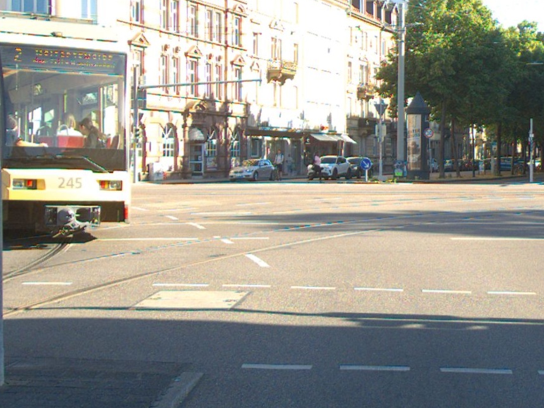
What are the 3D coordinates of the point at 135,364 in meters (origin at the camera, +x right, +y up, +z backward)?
(-0.90, -1.02, -7.12)

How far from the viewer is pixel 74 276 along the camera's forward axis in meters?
11.7

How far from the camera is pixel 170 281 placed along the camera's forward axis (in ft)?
36.9

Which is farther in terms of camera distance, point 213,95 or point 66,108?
point 213,95

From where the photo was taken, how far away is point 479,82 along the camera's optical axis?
67.4 meters

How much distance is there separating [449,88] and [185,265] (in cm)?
5728

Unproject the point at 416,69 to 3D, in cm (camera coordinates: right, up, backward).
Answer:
(961, 857, -6752)

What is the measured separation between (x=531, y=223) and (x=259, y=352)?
13.3m

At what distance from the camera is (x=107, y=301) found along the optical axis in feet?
32.1

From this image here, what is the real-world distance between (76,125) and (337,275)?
25.1 ft

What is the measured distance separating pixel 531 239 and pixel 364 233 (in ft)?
9.37

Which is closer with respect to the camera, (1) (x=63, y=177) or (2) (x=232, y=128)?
(1) (x=63, y=177)

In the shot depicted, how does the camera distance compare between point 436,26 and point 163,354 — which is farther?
point 436,26

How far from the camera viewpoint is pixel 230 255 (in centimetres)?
1385

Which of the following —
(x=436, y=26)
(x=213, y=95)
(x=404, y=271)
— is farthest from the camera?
(x=213, y=95)

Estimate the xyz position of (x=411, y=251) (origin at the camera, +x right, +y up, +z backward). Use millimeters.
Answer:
(1978, -653, -14538)

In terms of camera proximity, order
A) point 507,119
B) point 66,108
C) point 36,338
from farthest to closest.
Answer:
point 507,119 → point 66,108 → point 36,338

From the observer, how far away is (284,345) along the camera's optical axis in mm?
7940

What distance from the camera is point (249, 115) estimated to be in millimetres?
77039

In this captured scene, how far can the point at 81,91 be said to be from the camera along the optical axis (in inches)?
804

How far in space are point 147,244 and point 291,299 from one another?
5925 millimetres

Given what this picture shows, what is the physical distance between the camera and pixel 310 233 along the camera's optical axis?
17.4m

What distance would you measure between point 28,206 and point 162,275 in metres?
4.31
